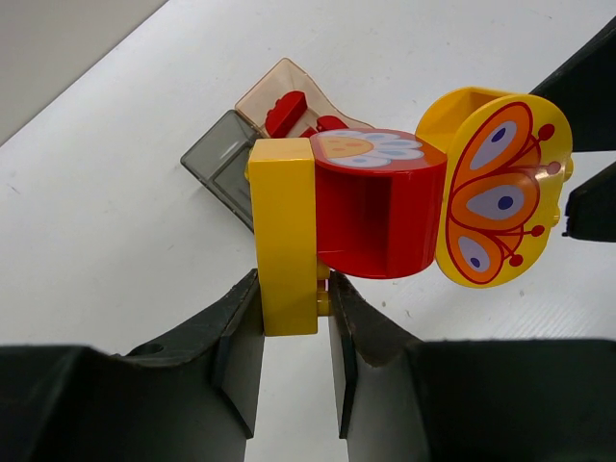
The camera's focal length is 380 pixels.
Input: How far would I have to move to get from the surface at (x=314, y=373) to the surface at (x=187, y=360) in a straight line?
Options: 20.5 cm | 35.7 cm | 62.1 cm | 108.1 cm
Output: 35.7 cm
Input: Find the distance between the surface at (x=102, y=203) and the camera.
Options: 21.7 cm | 97.7 cm | 46.0 cm | 10.2 cm
Output: 46.0 cm
Input: How much distance separates the camera from the surface at (x=10, y=236)?
Options: 23.0 cm | 46.5 cm | 32.7 cm
Output: 46.5 cm
Input: The surface at (x=25, y=247) is less than 21 cm from camera, true?
Options: No | Yes
Output: No
Input: Give me the depth of the surface at (x=187, y=360).
Options: 6.2 cm | 1.5 cm | 12.7 cm | 3.1 cm
Output: 6.2 cm
